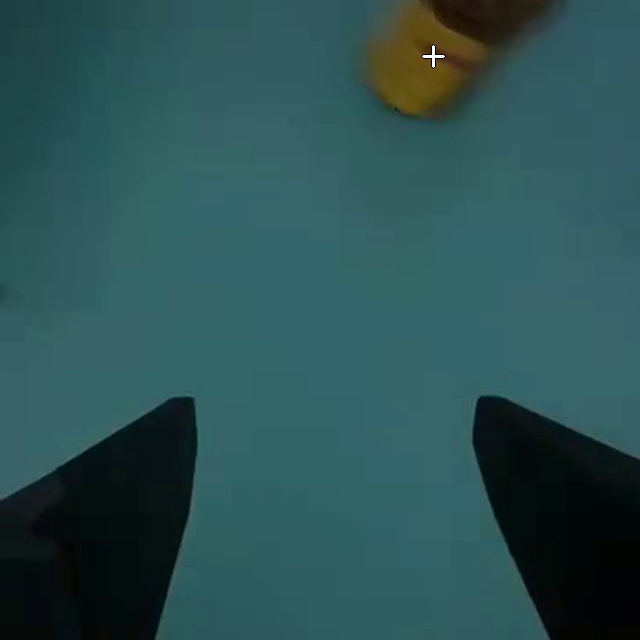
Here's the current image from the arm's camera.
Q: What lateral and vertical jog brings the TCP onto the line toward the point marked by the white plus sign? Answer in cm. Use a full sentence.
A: To face the point marked by the white plus sign head-on, the hand should translate 6.0 cm to the right and 8.3 cm up.
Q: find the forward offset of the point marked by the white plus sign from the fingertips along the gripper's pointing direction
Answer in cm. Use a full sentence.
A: The axial distance from the jaws to the point marked by the white plus sign is 20.6 cm.
